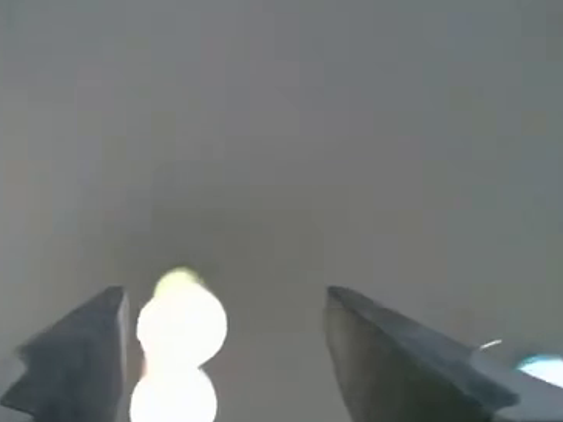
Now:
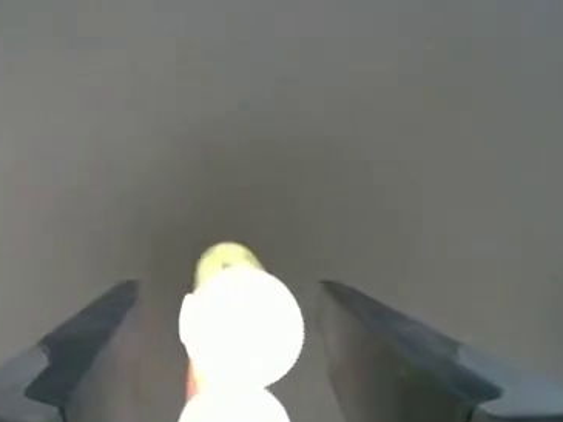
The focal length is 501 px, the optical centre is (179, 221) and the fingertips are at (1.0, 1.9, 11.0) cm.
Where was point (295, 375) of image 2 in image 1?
[220, 358]
